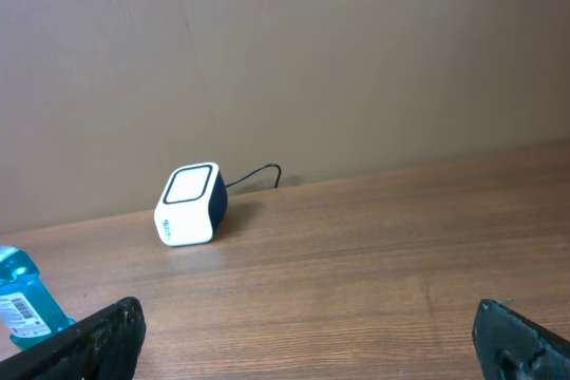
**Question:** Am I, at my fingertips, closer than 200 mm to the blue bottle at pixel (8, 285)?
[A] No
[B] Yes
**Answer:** A

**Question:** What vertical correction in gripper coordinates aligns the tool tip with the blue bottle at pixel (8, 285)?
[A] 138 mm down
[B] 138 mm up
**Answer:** A

